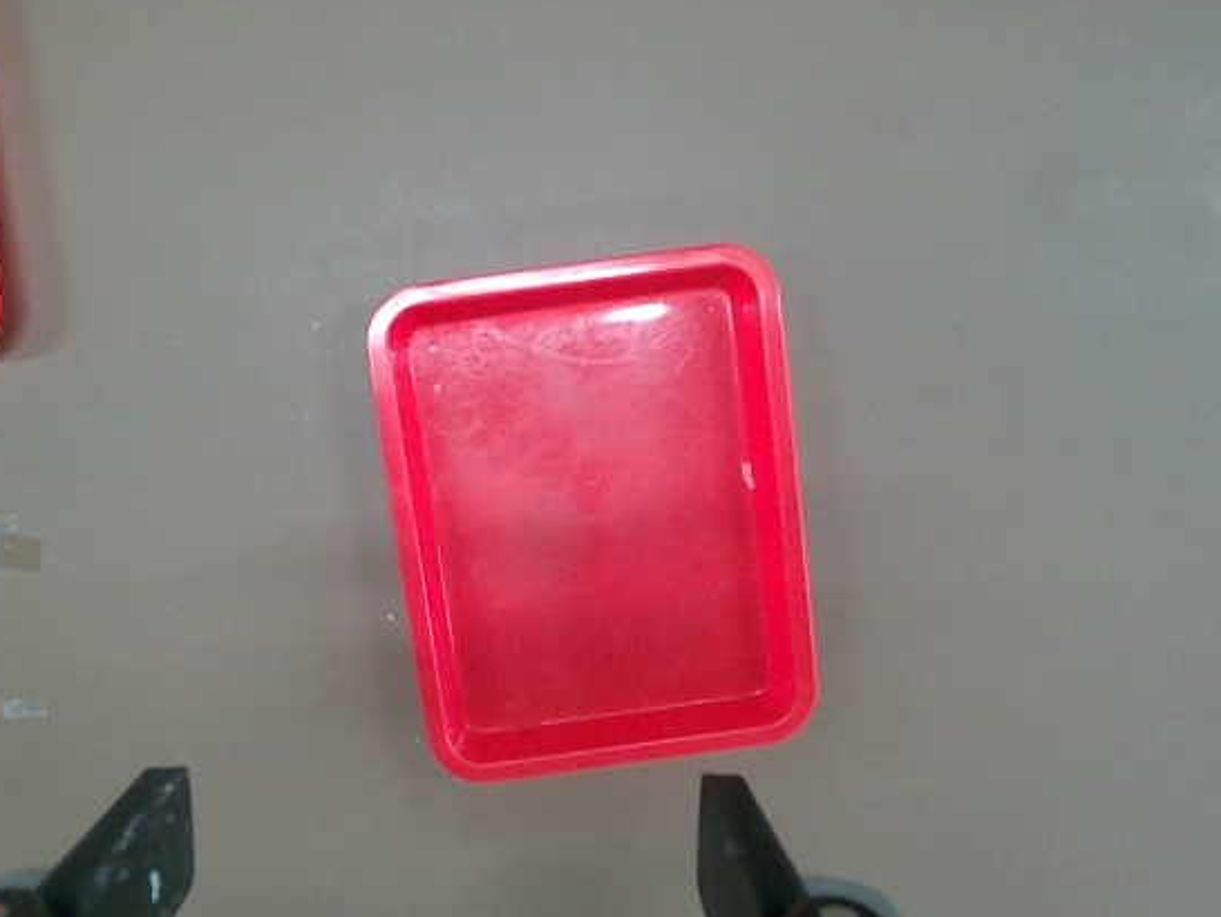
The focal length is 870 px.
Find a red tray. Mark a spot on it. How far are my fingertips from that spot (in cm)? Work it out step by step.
Where the fingertips would meet: at (454, 792), depth ≈ 16.4 cm
Red tray: at (587, 423), depth ≈ 58.5 cm
Ahead = object depth - fingertip depth = 58.5 - 16.4 = 42.1 cm
Right of the fingertips ≈ 6.2 cm
Down from the fingertips ≈ -9.6 cm
Total distance = √(ahead² + right² + down²) = √(42.1² + 6.2² + (-9.6)²) = 43.6 cm
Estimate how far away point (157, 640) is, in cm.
60.2
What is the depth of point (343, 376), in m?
0.581
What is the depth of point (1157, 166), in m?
0.569
